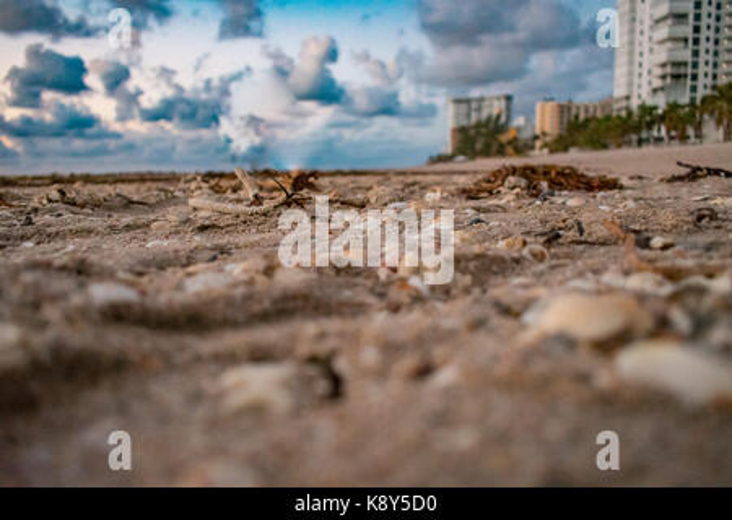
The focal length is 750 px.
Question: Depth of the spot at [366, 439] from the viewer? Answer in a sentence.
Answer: Measured from the camera, the spot at [366, 439] is 50.2 centimetres away.

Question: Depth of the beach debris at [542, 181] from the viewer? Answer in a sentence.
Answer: Measured from the camera, the beach debris at [542, 181] is 141.4 centimetres away.

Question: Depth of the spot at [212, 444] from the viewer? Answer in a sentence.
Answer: Measured from the camera, the spot at [212, 444] is 50.6 centimetres away.

